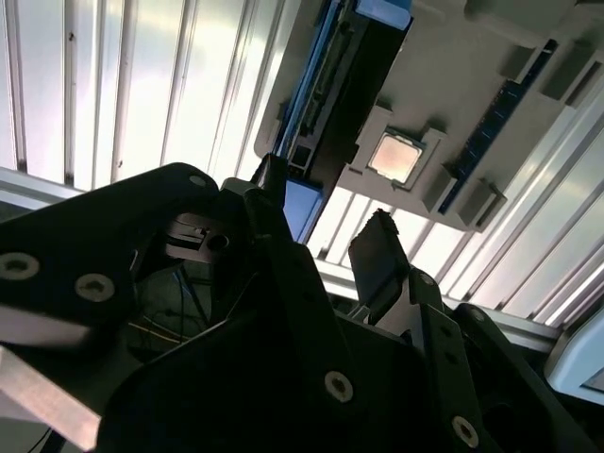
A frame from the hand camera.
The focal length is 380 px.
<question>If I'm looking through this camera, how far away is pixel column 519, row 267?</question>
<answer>36.5 centimeters</answer>
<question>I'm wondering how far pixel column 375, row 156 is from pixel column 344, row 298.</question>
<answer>16.7 centimeters</answer>
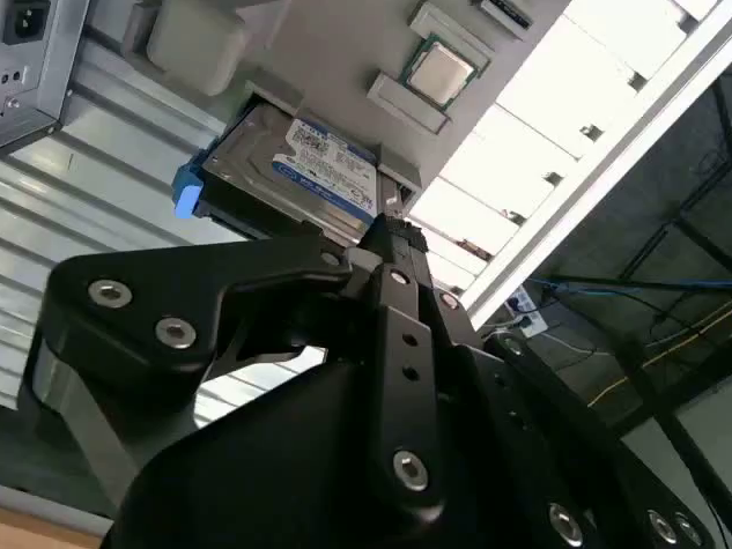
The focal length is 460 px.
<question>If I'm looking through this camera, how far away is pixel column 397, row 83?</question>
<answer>29.2 centimeters</answer>
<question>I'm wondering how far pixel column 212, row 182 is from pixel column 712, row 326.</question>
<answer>170.0 centimeters</answer>
